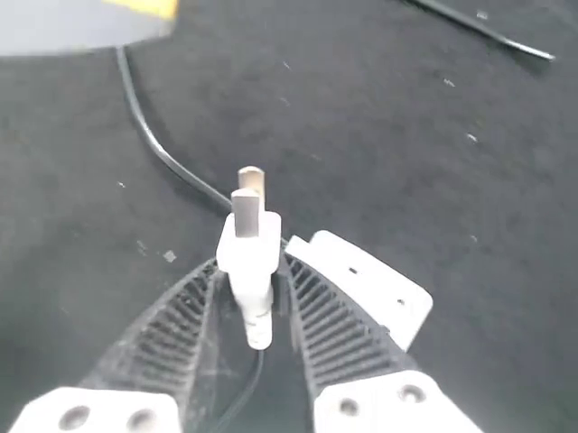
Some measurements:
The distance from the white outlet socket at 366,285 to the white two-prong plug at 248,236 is 2.6 inches.
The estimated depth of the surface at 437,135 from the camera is 7.5 inches.
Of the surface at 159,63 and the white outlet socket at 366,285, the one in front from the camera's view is the white outlet socket at 366,285.
